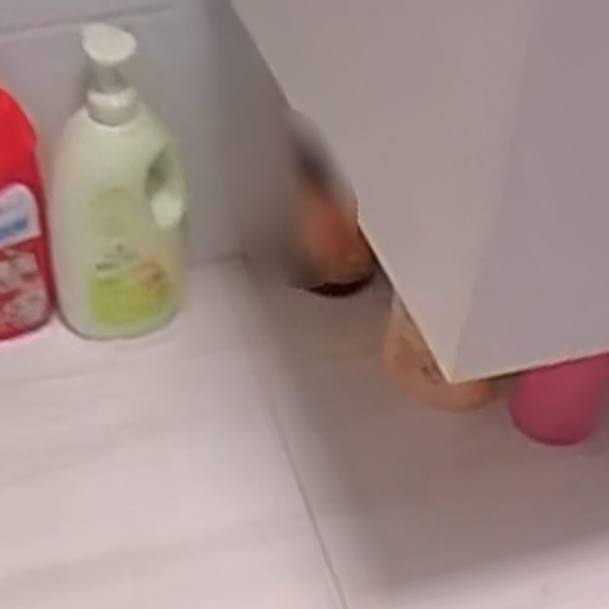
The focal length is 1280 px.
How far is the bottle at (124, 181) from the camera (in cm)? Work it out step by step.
Edge pixels: (108, 22), (108, 340)
Actual size ≈ 24.9 cm
Size in the image = 340 - 22 = 318 px
Distance = focal length · actual size / size in the image = 1280 · 24.9 / 318 = 100.2 cm
